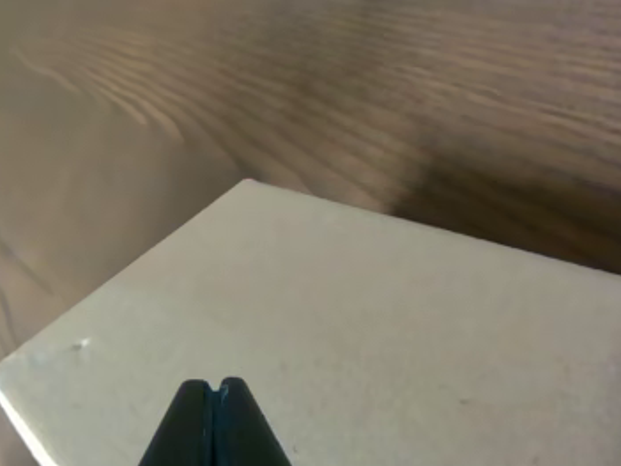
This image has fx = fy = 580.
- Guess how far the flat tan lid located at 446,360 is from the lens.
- The depth is 17.3 cm.
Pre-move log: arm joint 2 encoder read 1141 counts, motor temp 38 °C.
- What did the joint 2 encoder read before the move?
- It read 1141 counts.
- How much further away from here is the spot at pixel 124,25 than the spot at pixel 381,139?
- By about 22.4 cm.
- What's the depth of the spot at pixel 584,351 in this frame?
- Approximately 16.9 cm.
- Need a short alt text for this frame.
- Gripper tips over a flat beige surface
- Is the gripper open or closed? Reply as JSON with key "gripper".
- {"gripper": "closed"}
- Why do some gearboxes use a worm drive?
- A worm drive gives a large speed reduction in a compact space and often resists being back-driven.
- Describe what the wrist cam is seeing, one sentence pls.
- A flat, pale beige object with straight edges and a corner pointing away from the camera sits over a brown wood-grain surface, with dark gripper tips at the bottom edge.
